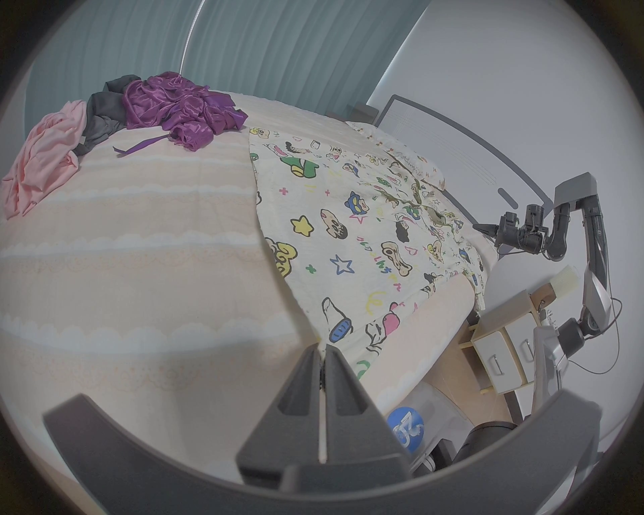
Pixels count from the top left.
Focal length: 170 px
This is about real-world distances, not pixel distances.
Prompt: Report the point-to-point distance between the spot at pixel (x=189, y=243) and the spot at pixel (x=213, y=148). Tell me briefly.
Response: Estimated: 206 millimeters.

Prompt: From the camera, how far is the spot at pixel (x=384, y=373)? Tell me briefly.
Response: About 115 millimeters.

Prompt: Okay, the spot at pixel (x=394, y=340) versus the spot at pixel (x=377, y=178): which one's closer to the camera? Tell me briefly.
Response: The spot at pixel (x=394, y=340), by the look of it.

Prompt: dist the spot at pixel (x=384, y=373) to the spot at pixel (x=207, y=192)? Tell me briefly.
Response: Best guess: 237 millimeters.

Prompt: Is the spot at pixel (x=207, y=192) in excess of 90 millimeters from the lens?
Response: Yes

